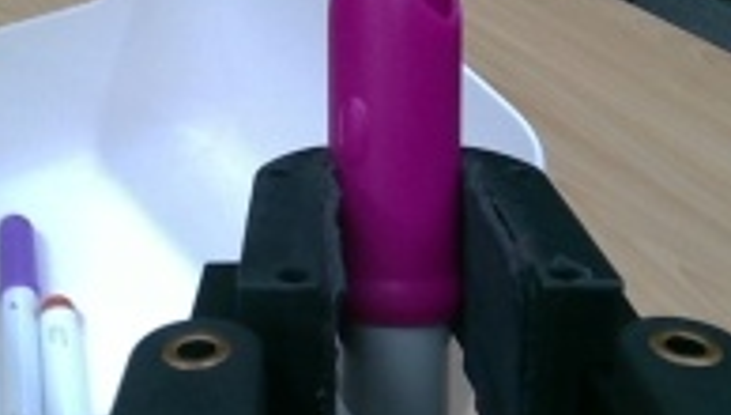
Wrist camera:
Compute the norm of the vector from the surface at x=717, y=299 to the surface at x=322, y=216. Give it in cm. 34
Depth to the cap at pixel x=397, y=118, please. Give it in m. 0.09
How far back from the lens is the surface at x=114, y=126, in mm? 418
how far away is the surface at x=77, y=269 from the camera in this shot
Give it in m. 0.37
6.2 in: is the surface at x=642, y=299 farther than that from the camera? yes
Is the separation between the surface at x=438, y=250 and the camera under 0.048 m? no
